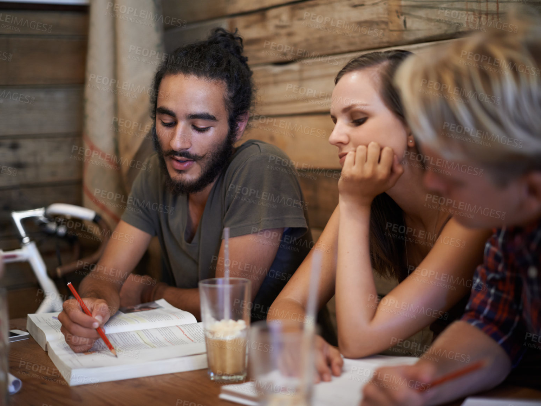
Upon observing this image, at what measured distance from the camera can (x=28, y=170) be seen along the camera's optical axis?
7.03 feet

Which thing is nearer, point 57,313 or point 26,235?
point 57,313

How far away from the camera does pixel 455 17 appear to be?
1.31 meters

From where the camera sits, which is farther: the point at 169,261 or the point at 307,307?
the point at 169,261

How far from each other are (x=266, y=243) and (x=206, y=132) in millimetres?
372

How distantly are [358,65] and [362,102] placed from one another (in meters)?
0.10

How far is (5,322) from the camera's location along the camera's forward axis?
25.6 inches

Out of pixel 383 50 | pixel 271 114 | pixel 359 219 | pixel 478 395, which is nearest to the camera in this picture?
pixel 478 395

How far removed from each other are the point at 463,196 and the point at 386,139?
409 mm

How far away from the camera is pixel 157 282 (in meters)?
1.56

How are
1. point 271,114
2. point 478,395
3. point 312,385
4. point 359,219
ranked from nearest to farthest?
point 312,385 → point 478,395 → point 359,219 → point 271,114

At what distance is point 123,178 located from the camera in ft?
6.60

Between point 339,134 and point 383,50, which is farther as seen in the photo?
point 383,50

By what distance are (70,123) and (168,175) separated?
0.93 metres

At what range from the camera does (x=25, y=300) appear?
2105 mm

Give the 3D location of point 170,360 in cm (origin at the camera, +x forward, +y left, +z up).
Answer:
(85, 17, -26)

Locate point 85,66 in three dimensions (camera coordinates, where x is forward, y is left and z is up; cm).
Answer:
(220, 80, 59)

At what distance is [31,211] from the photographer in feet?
6.37

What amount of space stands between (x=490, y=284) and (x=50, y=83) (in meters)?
1.94

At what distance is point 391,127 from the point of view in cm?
107

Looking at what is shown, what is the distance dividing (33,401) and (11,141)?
5.34 feet

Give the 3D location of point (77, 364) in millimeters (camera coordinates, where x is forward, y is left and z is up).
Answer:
(844, 320, -268)

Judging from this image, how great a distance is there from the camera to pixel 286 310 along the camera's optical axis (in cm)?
105
